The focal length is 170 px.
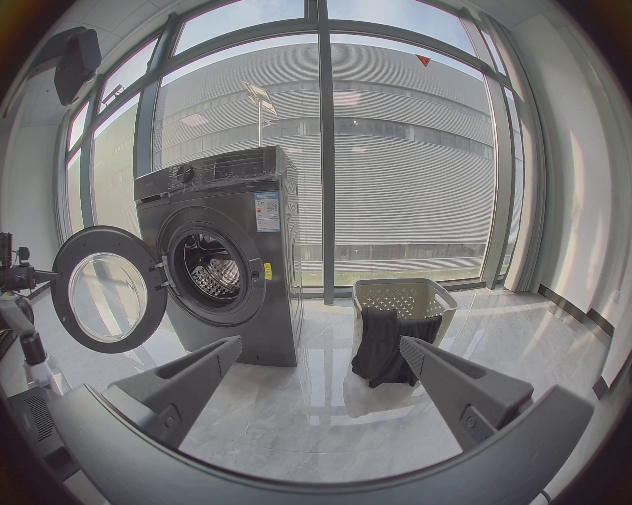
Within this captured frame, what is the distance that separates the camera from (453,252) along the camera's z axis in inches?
45.95

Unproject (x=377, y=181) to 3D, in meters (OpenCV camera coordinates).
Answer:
(0.400, -0.459, 1.027)

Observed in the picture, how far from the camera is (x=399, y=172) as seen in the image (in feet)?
3.276

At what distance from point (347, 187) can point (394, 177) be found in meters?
0.324

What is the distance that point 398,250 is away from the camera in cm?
117.1

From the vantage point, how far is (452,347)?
66.8 centimetres

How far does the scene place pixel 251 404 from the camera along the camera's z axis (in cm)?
48.7

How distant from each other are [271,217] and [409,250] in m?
1.082

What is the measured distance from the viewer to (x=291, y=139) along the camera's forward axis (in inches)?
37.81

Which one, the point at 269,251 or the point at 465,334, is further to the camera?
the point at 465,334

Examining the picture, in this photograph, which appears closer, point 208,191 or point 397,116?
point 208,191

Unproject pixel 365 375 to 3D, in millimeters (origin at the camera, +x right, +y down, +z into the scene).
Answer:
(161, 400, 468)

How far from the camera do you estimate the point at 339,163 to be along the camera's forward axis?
3.283 ft

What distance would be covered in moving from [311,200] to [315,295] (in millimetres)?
669

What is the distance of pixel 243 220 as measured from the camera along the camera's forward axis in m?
0.463

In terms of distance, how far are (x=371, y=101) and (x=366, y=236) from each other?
35.38 inches

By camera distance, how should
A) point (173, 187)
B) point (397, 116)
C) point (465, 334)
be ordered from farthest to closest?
point (397, 116) > point (465, 334) > point (173, 187)

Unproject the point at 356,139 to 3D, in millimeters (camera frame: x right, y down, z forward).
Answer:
(258, -706, 937)

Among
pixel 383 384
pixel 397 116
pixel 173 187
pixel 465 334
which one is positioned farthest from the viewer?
pixel 397 116

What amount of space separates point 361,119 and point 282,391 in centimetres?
148.4

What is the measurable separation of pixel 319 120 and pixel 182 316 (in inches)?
51.42

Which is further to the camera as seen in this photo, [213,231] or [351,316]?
[351,316]

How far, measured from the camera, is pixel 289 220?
0.550 m
